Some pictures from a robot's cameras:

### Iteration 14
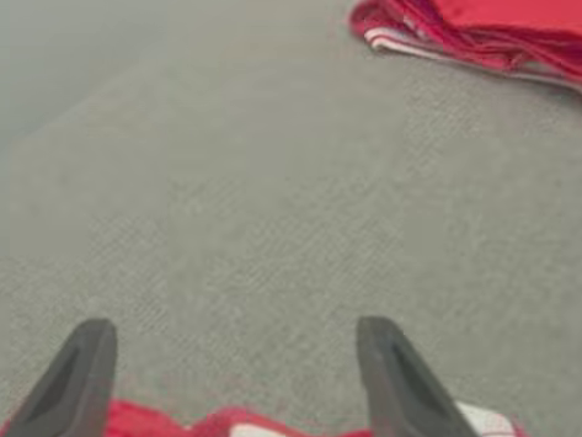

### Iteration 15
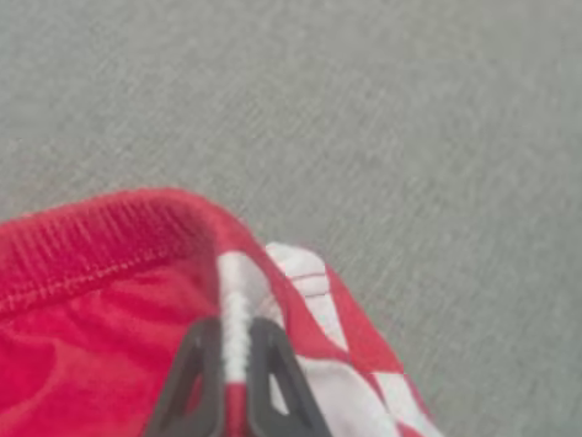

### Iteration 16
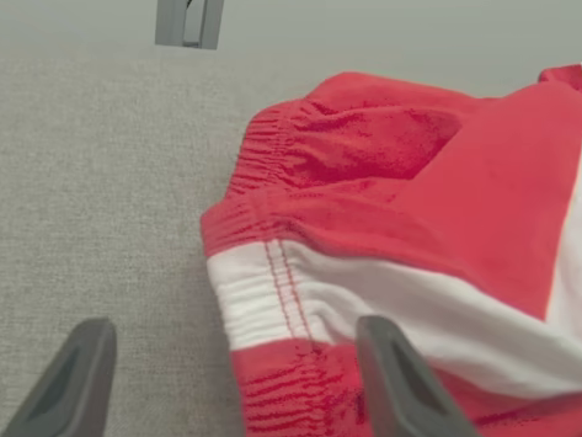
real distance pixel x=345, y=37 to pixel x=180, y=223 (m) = 0.572
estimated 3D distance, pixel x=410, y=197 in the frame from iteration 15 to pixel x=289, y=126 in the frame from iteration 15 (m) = 0.047
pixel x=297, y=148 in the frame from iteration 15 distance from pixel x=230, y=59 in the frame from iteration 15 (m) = 0.044
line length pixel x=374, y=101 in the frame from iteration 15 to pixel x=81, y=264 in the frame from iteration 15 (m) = 0.122
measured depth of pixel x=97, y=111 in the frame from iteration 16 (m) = 0.286
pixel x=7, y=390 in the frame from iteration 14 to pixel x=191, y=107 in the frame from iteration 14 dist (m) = 0.184
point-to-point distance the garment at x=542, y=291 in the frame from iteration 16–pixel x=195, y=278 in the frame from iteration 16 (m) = 0.106
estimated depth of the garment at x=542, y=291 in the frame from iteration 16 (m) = 0.170
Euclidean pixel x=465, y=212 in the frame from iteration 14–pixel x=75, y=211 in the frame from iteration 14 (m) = 0.178
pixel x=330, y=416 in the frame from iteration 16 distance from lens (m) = 0.119
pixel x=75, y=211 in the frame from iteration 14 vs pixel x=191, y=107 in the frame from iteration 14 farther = pixel x=191, y=107 in the frame from iteration 14
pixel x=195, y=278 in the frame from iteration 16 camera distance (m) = 0.201
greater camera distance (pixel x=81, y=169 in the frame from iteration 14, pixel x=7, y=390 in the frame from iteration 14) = pixel x=81, y=169 in the frame from iteration 14
